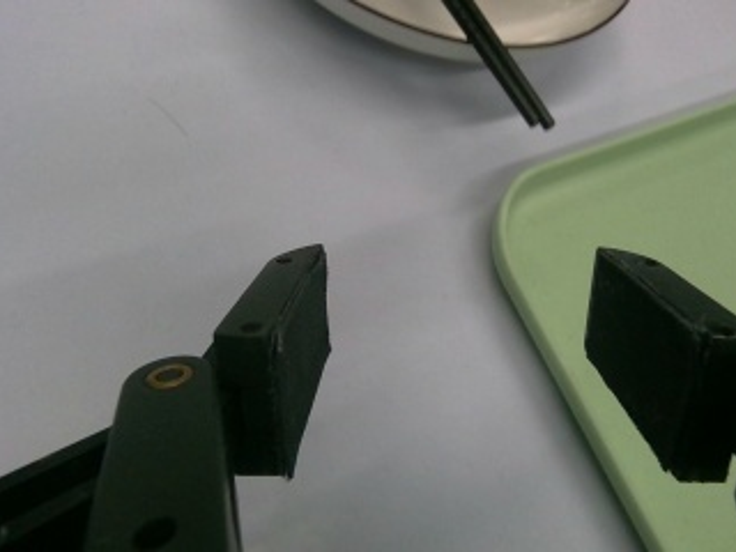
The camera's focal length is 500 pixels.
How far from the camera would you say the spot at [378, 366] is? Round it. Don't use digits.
Sixteen centimetres.
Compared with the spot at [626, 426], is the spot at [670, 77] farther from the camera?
Yes.
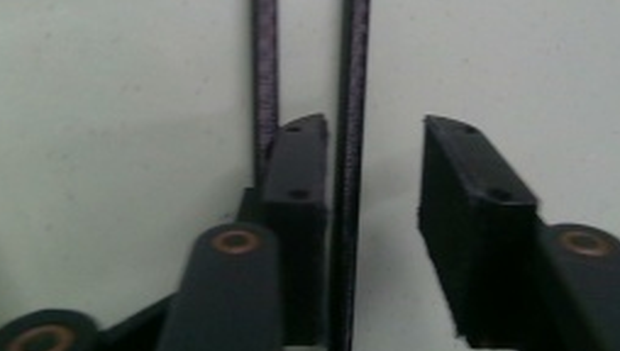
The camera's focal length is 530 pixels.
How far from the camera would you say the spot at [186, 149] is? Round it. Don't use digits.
Ten centimetres.
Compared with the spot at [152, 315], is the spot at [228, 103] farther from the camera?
Yes.
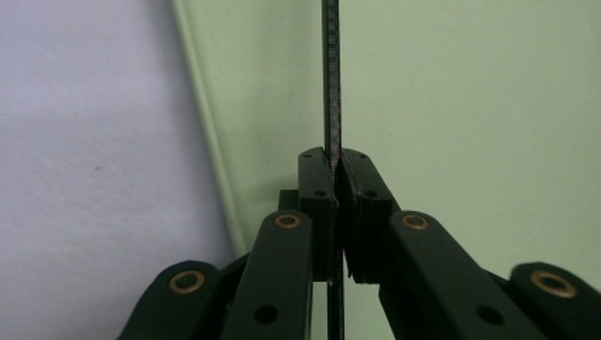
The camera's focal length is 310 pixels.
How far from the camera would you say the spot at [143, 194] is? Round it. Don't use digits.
Ten centimetres.
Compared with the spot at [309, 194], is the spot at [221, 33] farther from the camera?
Yes.
